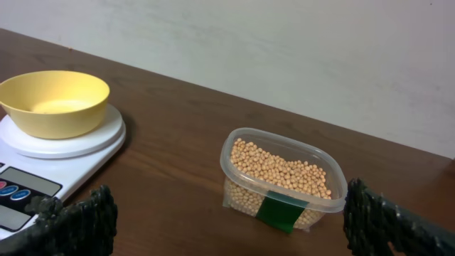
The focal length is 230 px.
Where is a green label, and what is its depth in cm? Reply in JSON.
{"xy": [279, 213], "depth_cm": 27.6}
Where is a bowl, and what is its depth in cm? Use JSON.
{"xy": [52, 100], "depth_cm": 33.1}
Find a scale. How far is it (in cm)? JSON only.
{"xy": [47, 166], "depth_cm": 26.6}
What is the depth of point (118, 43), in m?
0.595
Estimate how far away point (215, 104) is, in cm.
54.1
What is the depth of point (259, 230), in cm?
28.1
